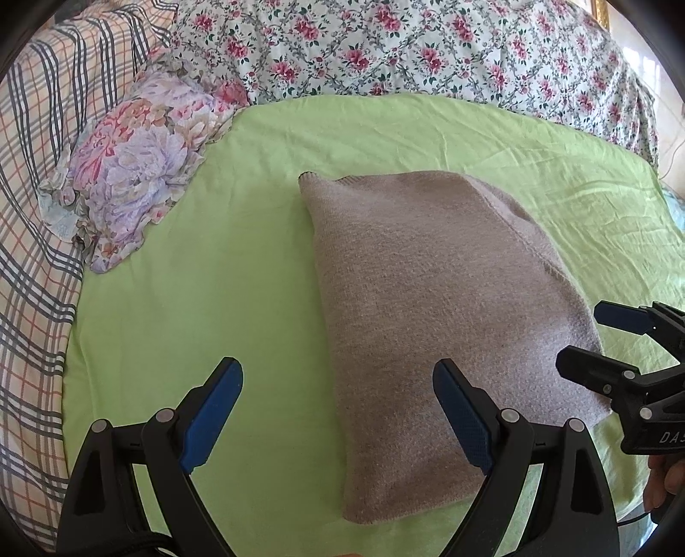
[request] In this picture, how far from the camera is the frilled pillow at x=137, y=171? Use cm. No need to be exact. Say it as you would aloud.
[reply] thirty-one centimetres
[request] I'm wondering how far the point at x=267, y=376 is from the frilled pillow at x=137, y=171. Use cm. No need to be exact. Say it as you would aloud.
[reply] thirty-nine centimetres
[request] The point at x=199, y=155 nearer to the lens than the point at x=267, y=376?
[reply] no
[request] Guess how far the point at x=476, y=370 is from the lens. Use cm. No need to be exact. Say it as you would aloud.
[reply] fourteen centimetres
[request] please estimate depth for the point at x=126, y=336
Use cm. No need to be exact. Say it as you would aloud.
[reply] twenty-three centimetres
